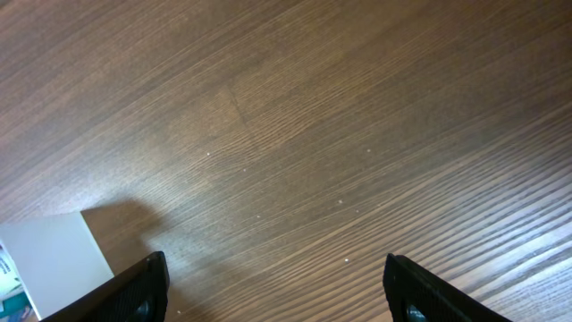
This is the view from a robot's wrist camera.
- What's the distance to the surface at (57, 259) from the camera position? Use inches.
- 12.7 inches.
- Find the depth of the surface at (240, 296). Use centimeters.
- 35.2 centimeters.
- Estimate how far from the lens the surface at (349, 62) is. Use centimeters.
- 34.4 centimeters.
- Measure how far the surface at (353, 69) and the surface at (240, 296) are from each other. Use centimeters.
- 30.5 centimeters.
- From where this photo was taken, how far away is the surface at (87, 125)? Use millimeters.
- 392 millimeters.
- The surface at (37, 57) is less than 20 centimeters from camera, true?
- No.
